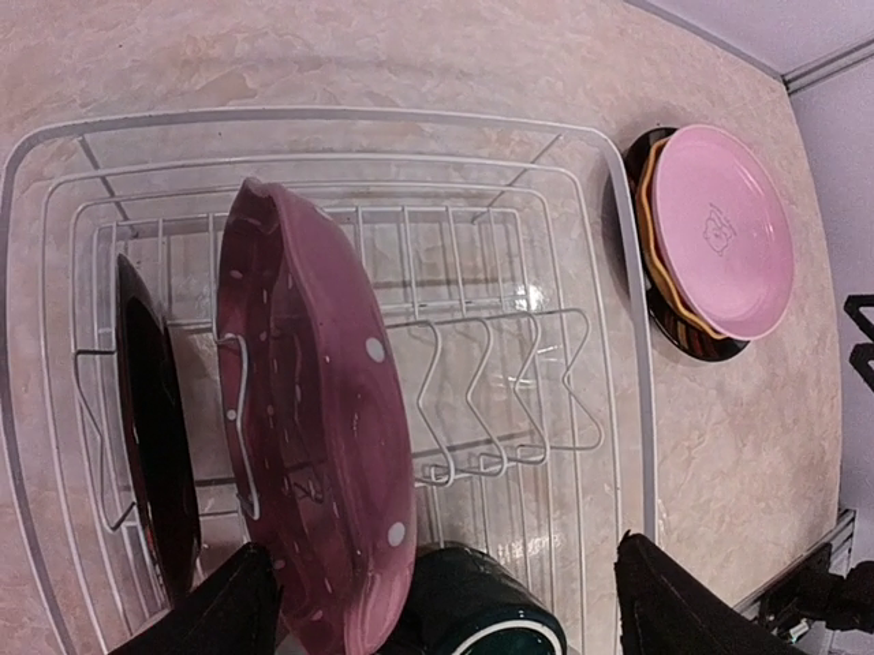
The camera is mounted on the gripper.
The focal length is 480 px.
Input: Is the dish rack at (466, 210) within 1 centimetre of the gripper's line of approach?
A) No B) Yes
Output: A
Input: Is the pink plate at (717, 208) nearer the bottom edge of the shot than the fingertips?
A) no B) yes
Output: A
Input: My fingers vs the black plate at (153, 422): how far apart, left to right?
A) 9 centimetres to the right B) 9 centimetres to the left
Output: B
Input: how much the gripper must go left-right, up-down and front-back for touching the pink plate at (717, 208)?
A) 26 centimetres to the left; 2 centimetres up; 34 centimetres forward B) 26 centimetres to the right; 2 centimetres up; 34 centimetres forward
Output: B
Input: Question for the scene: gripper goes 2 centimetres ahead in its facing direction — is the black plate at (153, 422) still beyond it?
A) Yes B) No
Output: A
